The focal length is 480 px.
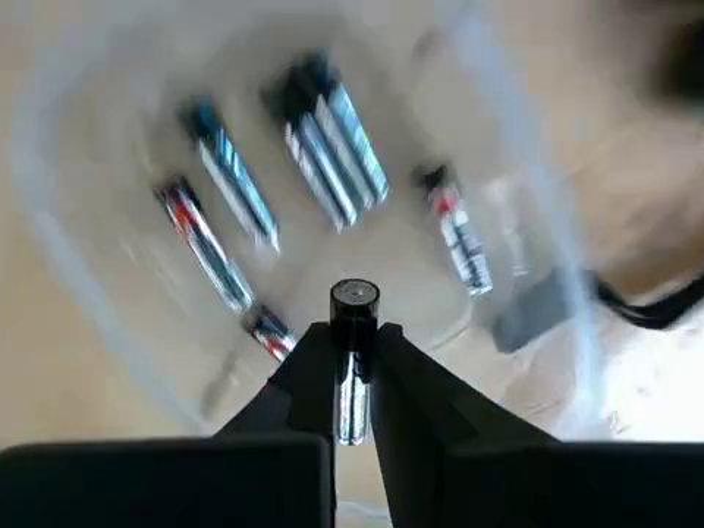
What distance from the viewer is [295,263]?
146 mm

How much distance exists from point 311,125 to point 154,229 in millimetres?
54

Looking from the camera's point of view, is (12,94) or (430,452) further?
(12,94)

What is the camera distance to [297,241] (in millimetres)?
144

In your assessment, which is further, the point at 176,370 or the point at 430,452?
the point at 176,370

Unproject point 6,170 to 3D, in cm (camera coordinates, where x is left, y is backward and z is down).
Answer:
(9.4, -12.1, -2.5)

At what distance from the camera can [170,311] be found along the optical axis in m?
0.15

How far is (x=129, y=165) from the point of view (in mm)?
127

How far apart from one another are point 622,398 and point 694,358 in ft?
0.09

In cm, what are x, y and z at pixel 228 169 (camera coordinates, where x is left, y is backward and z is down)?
(3.5, -13.3, -2.7)

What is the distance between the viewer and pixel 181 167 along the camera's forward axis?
129 mm

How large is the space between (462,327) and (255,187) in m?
0.08

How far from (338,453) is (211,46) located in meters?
0.15

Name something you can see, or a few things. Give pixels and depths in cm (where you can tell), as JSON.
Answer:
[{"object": "single battery", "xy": [352, 352], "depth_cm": 9.7}, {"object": "clear tray", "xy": [166, 326]}]

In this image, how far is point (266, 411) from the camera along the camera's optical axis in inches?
2.58

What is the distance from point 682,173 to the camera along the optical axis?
6.02 inches

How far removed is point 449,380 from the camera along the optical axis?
0.08m

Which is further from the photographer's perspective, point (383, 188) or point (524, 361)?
point (524, 361)
